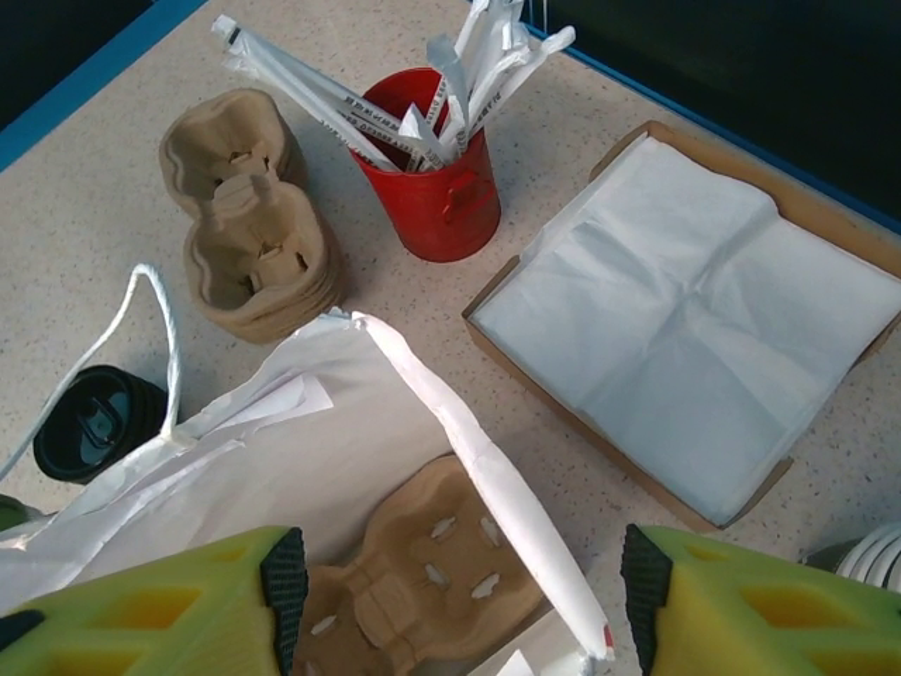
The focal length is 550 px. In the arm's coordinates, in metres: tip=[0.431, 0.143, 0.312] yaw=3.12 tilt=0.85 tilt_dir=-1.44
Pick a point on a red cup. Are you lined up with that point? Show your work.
Red cup: pixel (445, 210)
Where the gripper would land if lowered straight down: (533, 557)
Offset right in the picture ≈ -0.046 m
Offset up in the picture ≈ 0.226 m
Picture right, in the arm's axes = (cos(yaw), sin(yaw)) = (cos(3.12), sin(3.12)) = (-1.000, 0.022)
Picture up, in the arm's axes = (-sin(yaw), cos(yaw)) = (-0.022, -1.000)
Move = offset right · picture right + offset up · picture up = -0.046 · (-1.000, 0.022) + 0.226 · (-0.022, -1.000) = (0.041, -0.227) m
Target = tip + move = (0.431, 0.143) + (0.041, -0.227) = (0.472, -0.084) m
Distance to move = √(0.041² + (-0.227)²) = 0.231 m
Lined up (within 0.02 m)? 0.231 ≥ 0.02, so no
